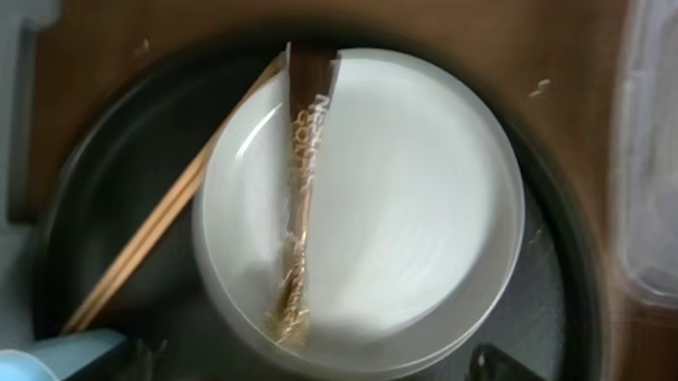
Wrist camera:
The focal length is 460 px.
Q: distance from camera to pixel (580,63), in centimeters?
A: 27.7 centimeters
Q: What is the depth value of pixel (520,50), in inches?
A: 11.1 inches
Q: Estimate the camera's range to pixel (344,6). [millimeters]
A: 301 millimeters
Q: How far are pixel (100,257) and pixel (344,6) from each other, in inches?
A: 9.6 inches
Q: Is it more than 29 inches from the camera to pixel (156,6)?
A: no
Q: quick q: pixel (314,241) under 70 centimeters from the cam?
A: yes
